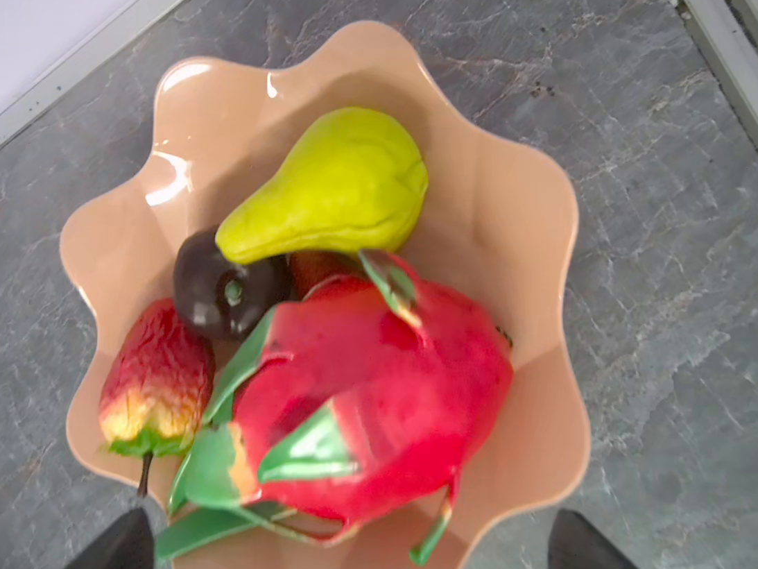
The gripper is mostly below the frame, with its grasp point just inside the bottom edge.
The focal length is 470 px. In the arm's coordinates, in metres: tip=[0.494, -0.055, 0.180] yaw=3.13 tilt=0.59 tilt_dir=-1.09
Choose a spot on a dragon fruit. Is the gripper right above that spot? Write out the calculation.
Dragon fruit: pixel (367, 396)
Where the gripper would land: (400, 442)
Offset right in the picture ≈ -0.010 m
Offset up in the picture ≈ 0.015 m
Picture right, in the arm's axes = (cos(yaw), sin(yaw)) = (cos(3.13), sin(3.13)) = (-1.000, 0.012)
Picture up, in the arm's axes = (-sin(yaw), cos(yaw)) = (-0.012, -1.000)
Move = offset right × picture right + offset up × picture up = -0.010 × (-1.000, 0.012) + 0.015 × (-0.012, -1.000) = (0.010, -0.015) m
New position = tip + move = (0.494, -0.055) + (0.010, -0.015) = (0.504, -0.070) m
Length of the move = √(0.010² + (-0.015)²) = 0.018 m
Lined up (within 0.02 m)? 0.018 < 0.02, so yes
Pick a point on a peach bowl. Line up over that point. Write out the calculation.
Peach bowl: pixel (526, 275)
Where the gripper would land: (400, 442)
Offset right in the picture ≈ 0.044 m
Offset up in the picture ≈ 0.054 m
Picture right, in the arm's axes = (cos(yaw), sin(yaw)) = (cos(3.13), sin(3.13)) = (-1.000, 0.012)
Picture up, in the arm's axes = (-sin(yaw), cos(yaw)) = (-0.012, -1.000)
Move = offset right × picture right + offset up × picture up = 0.044 × (-1.000, 0.012) + 0.054 × (-0.012, -1.000) = (-0.045, -0.053) m
New position = tip + move = (0.494, -0.055) + (-0.045, -0.053) = (0.449, -0.108) m
Length of the move = √((-0.045)² + (-0.053)²) = 0.070 m
Lined up already (within 0.02 m)? 0.070 ≥ 0.02, so no
